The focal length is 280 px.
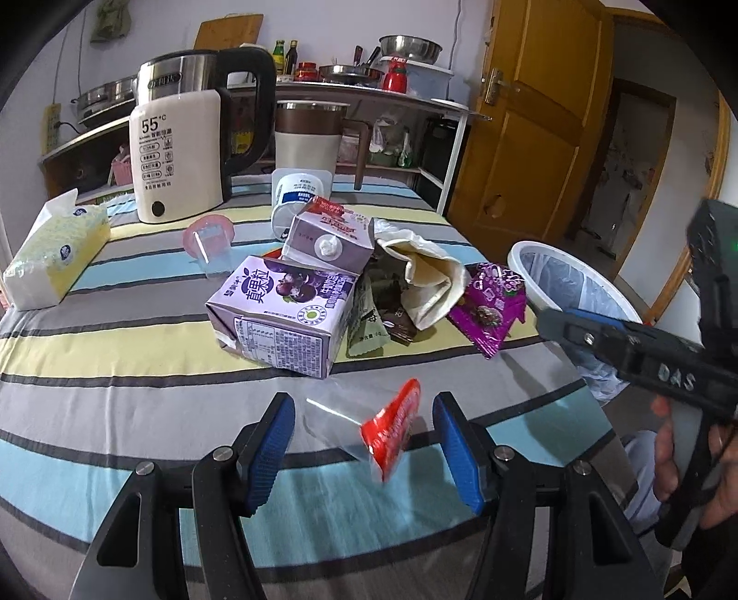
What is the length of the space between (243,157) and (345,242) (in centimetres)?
25.5

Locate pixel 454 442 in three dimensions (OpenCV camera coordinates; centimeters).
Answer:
(3.1, 4.2, 8.9)

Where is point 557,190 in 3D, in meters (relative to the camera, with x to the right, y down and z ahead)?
(1.029, -0.705, 1.141)

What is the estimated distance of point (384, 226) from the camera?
24.2 cm

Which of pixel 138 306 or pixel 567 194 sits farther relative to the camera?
pixel 567 194

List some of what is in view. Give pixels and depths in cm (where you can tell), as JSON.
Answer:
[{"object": "purple milk carton", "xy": [281, 314], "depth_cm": 13.4}, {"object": "pink-lidded clear cup", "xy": [210, 240]}, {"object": "red foil lid", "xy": [369, 426], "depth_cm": 9.2}, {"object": "purple snack wrapper", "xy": [491, 303], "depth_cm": 18.5}, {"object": "white yogurt cup", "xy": [300, 198]}, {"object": "tissue box", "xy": [55, 254]}]

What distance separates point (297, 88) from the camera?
0.678 m

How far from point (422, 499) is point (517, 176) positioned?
1430 millimetres

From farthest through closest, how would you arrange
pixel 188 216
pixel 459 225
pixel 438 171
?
1. pixel 459 225
2. pixel 438 171
3. pixel 188 216

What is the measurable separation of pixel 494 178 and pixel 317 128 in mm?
1147

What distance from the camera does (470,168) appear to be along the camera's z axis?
105.3cm

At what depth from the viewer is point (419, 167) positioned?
46.82 inches

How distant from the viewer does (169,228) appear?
0.856 feet

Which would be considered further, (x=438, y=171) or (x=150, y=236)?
(x=438, y=171)

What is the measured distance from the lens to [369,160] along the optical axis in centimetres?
112.1

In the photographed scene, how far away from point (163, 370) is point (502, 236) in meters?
1.517

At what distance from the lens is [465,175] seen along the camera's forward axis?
1079 millimetres

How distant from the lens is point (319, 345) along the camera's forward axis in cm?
13.1
